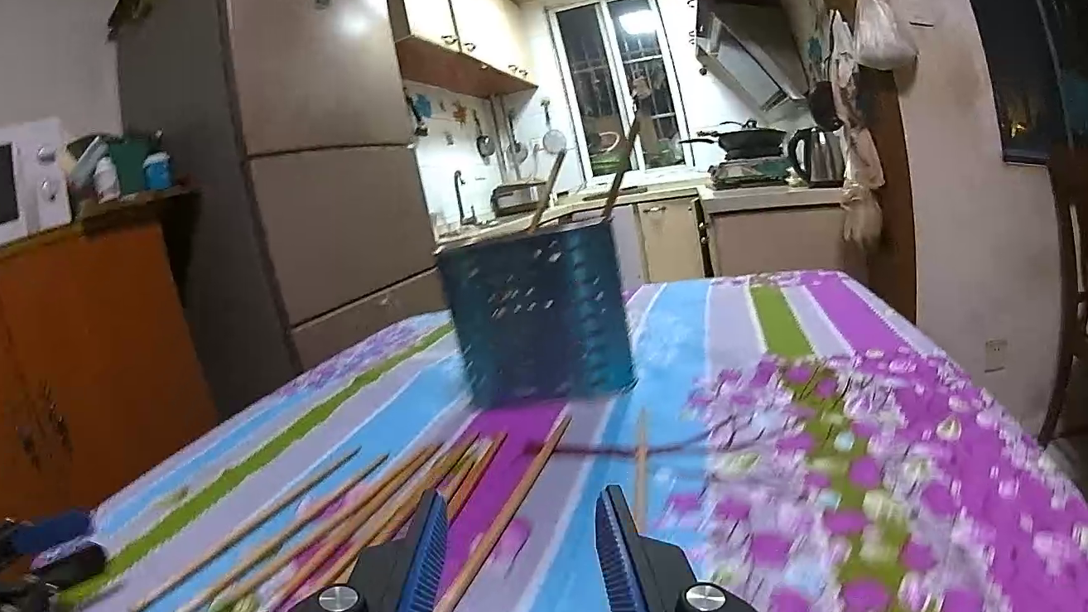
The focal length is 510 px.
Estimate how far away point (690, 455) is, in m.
0.30
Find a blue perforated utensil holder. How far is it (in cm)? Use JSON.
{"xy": [536, 302], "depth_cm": 39.6}
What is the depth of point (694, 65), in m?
2.85
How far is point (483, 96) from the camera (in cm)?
317.3
